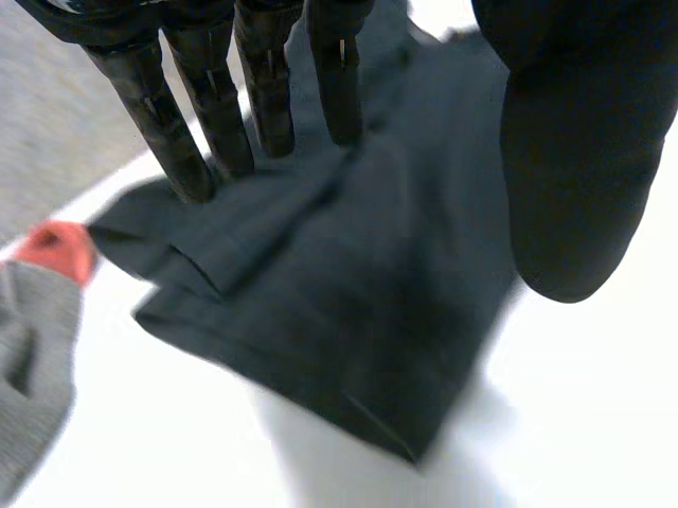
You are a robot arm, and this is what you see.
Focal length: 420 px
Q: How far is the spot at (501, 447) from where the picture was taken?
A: about 198mm
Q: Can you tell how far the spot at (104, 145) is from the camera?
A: about 672mm
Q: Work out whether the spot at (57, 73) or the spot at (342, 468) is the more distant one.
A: the spot at (57, 73)
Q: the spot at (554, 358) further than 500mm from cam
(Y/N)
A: N
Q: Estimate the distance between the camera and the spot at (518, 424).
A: about 203mm
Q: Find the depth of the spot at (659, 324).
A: about 218mm
